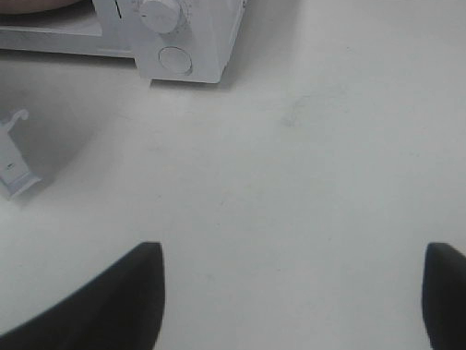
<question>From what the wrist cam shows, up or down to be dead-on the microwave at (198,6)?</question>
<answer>up</answer>
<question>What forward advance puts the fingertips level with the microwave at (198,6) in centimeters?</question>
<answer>37.5 cm</answer>
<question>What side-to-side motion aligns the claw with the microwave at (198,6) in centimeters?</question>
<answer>8.7 cm left</answer>
